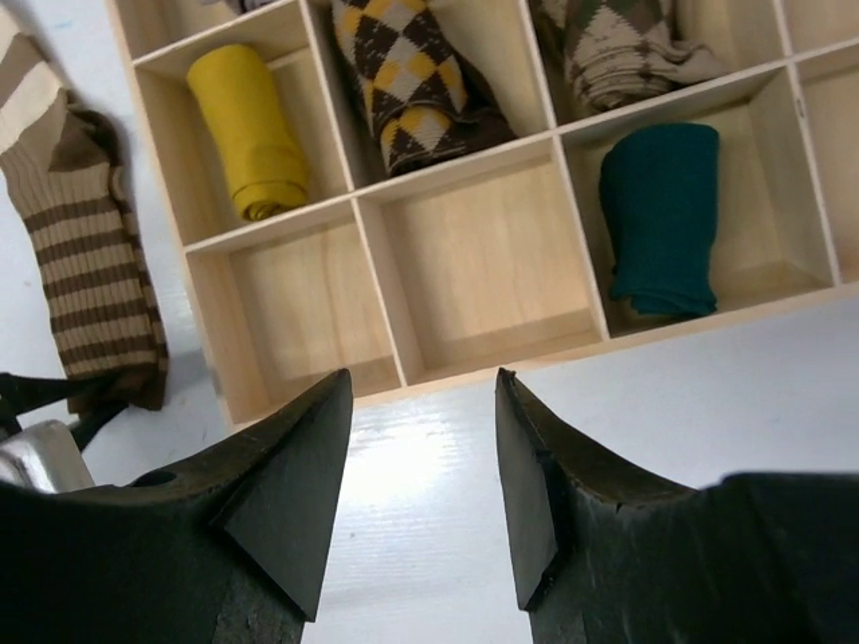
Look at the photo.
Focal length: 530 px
[request] With the camera held level facing south, which way from centre lies the half-rolled brown-and-cream striped cloth sock at column 61, row 167, east or west?
[reply] East.
[request] What sign is the teal fabric at column 661, row 173's horizontal offset from centre if rightward counts as positive, negative or positive?
[reply] Positive.
